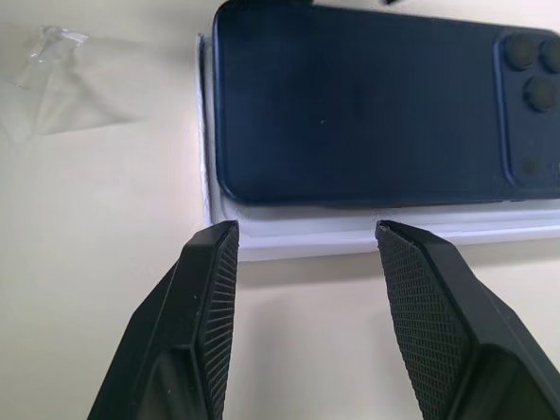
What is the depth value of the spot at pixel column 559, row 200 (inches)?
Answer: Approximately 6.5 inches.
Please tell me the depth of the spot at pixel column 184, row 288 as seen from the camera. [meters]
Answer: About 0.067 meters.
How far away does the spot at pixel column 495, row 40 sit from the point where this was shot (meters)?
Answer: The depth is 0.160 meters.
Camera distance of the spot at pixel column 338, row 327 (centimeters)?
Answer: Roughly 12.7 centimeters.
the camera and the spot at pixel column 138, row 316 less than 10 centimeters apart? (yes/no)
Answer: Yes
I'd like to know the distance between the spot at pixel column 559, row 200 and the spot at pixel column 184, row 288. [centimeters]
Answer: 17.2 centimeters
